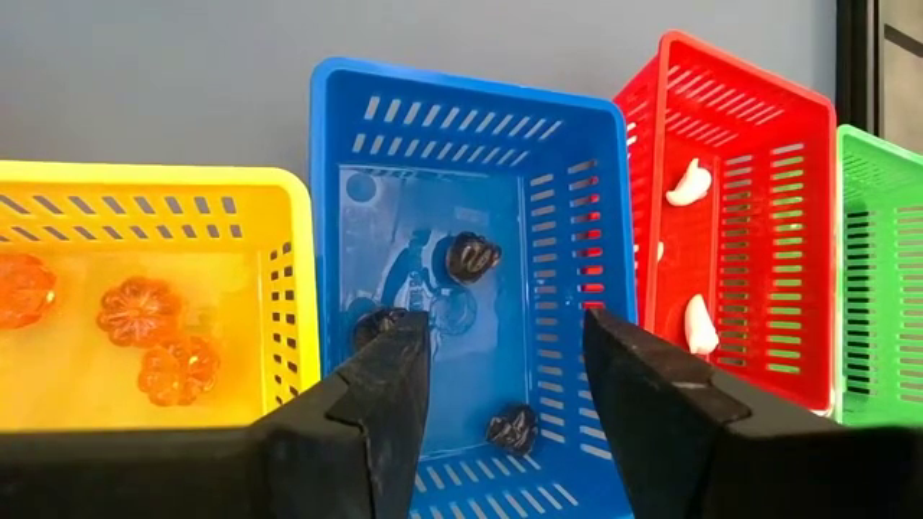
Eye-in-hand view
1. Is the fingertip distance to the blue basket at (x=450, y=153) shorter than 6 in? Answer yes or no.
yes
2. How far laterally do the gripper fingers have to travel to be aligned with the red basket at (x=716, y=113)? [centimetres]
11.8 cm to the right
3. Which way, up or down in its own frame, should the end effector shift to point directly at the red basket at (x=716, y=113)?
up
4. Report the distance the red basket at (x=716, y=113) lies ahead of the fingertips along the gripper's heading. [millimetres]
approximately 148 mm
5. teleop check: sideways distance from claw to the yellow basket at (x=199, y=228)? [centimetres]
9.2 cm to the left
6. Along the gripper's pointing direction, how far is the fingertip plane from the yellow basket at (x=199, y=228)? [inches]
approximately 1.8 in
